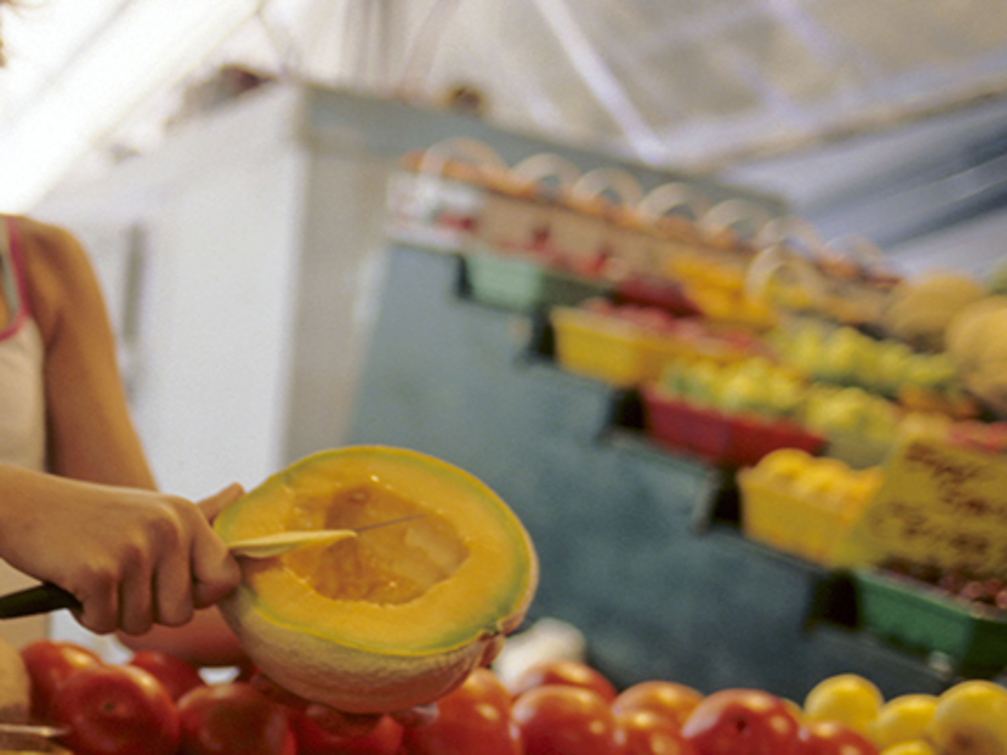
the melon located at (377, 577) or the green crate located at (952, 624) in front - the melon
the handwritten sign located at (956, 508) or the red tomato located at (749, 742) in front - the red tomato
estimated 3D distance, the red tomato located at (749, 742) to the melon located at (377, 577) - 0.3 m
